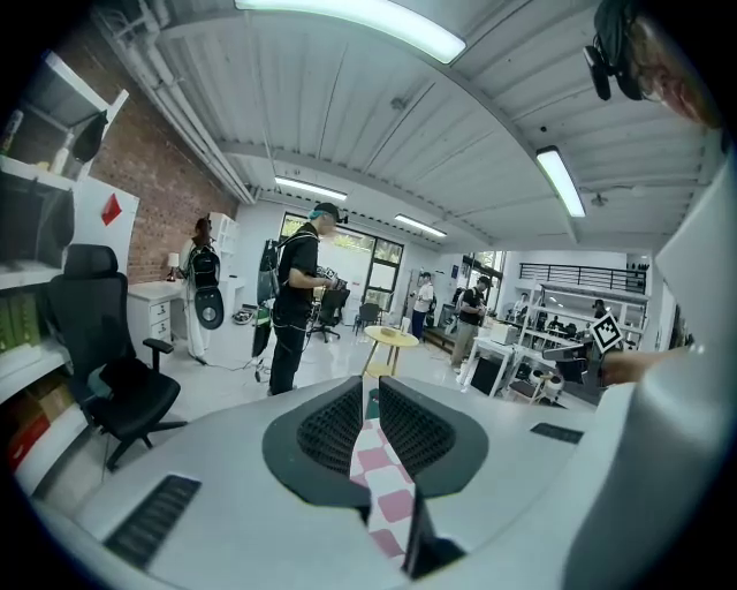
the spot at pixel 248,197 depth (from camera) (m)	3.37
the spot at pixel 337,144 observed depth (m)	2.04
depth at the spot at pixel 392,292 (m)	5.61
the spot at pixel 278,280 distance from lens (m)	1.23
